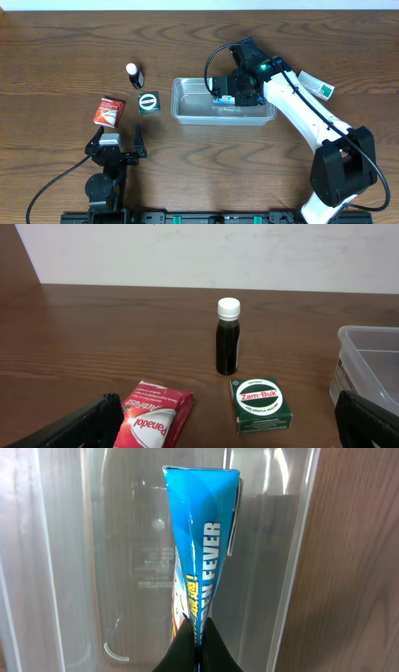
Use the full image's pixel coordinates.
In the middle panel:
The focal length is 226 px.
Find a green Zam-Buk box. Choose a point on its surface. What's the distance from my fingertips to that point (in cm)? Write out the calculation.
Where the fingertips would meet: pixel (221, 403), depth ≈ 9.5 cm
Green Zam-Buk box: pixel (260, 402), depth ≈ 26.9 cm
Forward = object depth - fingertip depth = 26.9 - 9.5 = 17.4 cm
Right of the fingertips ≈ 4.5 cm
Down from the fingertips ≈ 6.0 cm
Distance = √(forward² + right² + down²) = √(17.4² + 4.5² + 6.0²) = 18.9 cm
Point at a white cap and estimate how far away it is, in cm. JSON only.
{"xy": [229, 309], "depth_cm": 28.7}
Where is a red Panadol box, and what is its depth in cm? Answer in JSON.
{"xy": [154, 416], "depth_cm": 23.8}
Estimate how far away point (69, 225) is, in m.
0.563
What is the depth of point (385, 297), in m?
0.583
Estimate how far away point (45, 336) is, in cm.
42.7
